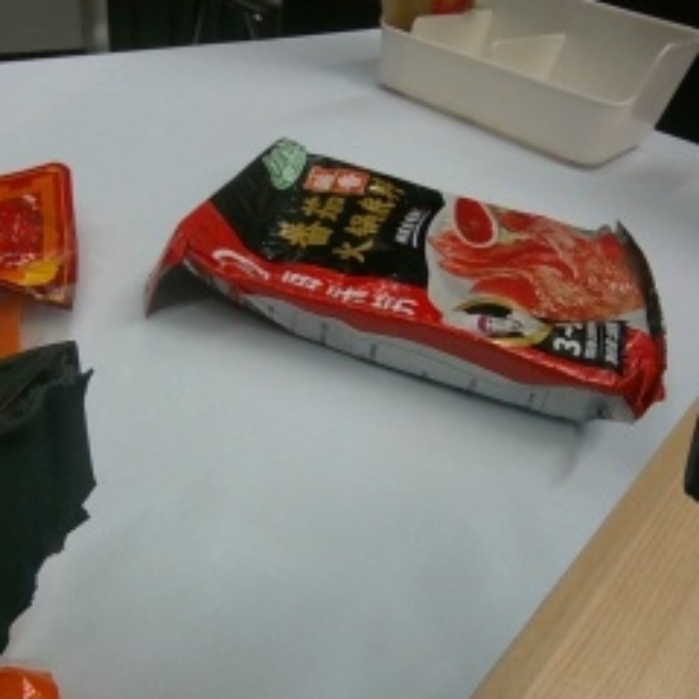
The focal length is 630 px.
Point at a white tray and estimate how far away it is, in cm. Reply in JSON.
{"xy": [549, 94], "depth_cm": 45.7}
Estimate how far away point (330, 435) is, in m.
0.222
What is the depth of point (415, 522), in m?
0.199
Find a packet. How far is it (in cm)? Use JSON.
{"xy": [473, 295], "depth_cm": 25.7}
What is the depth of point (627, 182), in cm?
47.0
